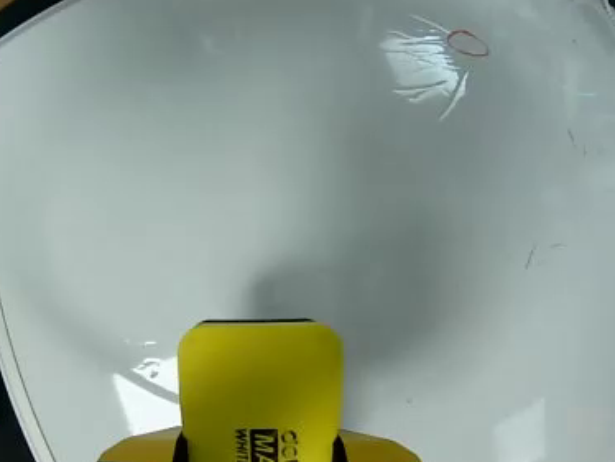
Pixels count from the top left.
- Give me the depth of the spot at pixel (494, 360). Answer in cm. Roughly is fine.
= 18
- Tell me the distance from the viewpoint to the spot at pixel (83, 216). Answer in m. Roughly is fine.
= 0.17
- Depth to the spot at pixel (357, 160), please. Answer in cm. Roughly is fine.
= 19
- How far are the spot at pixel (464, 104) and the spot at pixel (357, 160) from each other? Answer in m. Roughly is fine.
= 0.09
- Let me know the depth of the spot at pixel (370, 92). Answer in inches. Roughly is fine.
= 8
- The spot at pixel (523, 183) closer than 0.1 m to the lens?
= No.
